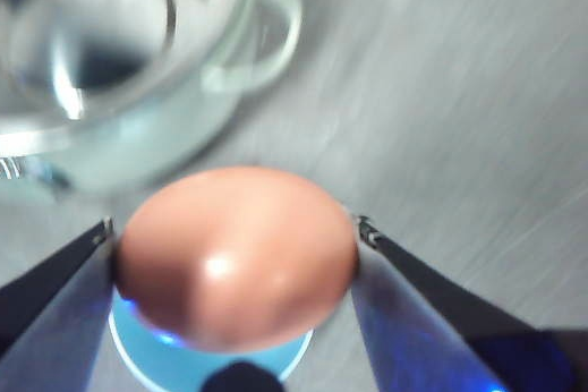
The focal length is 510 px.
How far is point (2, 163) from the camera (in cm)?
25.0
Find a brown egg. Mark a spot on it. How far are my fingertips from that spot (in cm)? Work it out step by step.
Where the fingertips would meet: at (234, 230), depth ≈ 13.4 cm
Brown egg: at (237, 258), depth ≈ 10.7 cm
Ahead = object depth − fingertip depth = 10.7 − 13.4 = -2.7 cm
Right of the fingertips ≈ 0.1 cm
Down from the fingertips ≈ 0.1 cm
Straight-line distance = √(ahead² + right² + down²) = √((-2.7)² + 0.1² + 0.1²) = 2.7 cm
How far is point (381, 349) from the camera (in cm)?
11.4
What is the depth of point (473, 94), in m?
0.375
